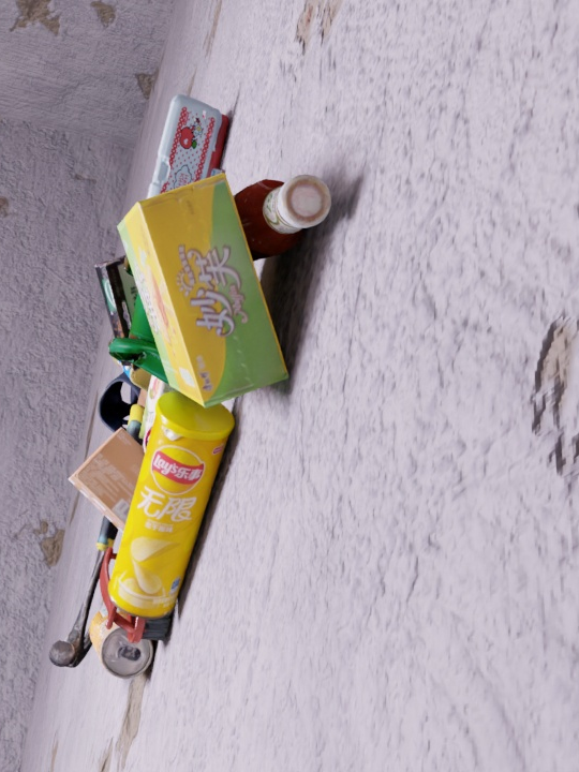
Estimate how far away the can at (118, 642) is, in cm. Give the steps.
Edges: (88, 628), (149, 665)
Physical size across the view ≈ 7.9 cm
Apparent size = √((149 - 88)² + (665 - 628)²) = 71 px
Focal length ≈ 980 px
Distance from the camera = focal length × physical size / apparent size = 980 × 7.9 / 71 = 109.0 cm
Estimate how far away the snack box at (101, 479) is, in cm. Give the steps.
Edges: (141, 445), (88, 500)
Physical size across the view ≈ 8.5 cm
Apparent size = √((141 - 88)² + (500 - 445)²) = 76 px
Distance from the camera = focal length × physical size / apparent size = 980 × 8.5 / 76 = 109.6 cm
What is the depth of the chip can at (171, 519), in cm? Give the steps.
Edges: (197, 404), (135, 616)
Physical size across the view ≈ 20.4 cm
Apparent size = √((197 - 135)² + (616 - 404)²) = 221 px
Distance from the camera = focal length × physical size / apparent size = 980 × 20.4 / 221 = 90.5 cm
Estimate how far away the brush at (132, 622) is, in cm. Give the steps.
Edges: (98, 566), (168, 641)
Physical size across the view ≈ 10.6 cm
Apparent size = √((168 - 98)² + (641 - 566)²) = 103 px
Distance from the camera = focal length × physical size / apparent size = 980 × 10.6 / 103 = 100.9 cm
